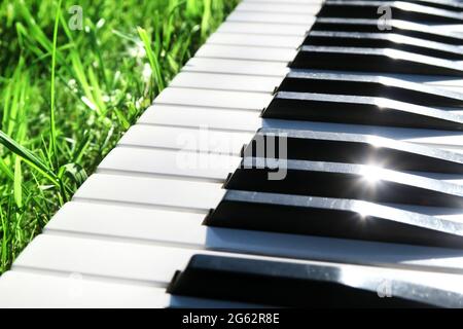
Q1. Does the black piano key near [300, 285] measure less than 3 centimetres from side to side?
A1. yes

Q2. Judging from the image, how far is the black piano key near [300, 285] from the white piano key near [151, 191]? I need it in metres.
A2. 0.075 metres

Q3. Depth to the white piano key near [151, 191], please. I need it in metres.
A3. 0.391 metres

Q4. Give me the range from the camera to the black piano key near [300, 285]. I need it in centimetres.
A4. 33.9 centimetres

